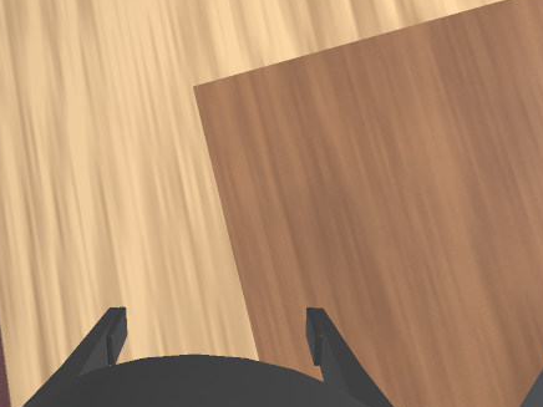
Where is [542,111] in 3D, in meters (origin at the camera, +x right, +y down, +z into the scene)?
(0.100, -0.035, 0.164)

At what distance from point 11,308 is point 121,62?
0.111m

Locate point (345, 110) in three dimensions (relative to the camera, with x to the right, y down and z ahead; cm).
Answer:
(2.9, -3.7, 16.5)

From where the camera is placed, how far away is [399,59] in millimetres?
165

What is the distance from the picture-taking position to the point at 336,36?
16.6cm

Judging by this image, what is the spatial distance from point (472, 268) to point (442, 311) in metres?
0.019

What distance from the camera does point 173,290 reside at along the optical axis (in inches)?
6.58

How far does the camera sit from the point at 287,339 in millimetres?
166

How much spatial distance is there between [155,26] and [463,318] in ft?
0.540

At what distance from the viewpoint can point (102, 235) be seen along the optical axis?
0.167m

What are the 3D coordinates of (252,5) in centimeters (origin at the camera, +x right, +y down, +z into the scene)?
(-0.8, -8.2, 16.6)

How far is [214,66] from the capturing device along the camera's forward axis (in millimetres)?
167

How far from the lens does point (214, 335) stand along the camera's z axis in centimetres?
16.7

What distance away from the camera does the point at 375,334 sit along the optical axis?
0.165 metres

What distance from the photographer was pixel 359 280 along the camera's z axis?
0.542 ft
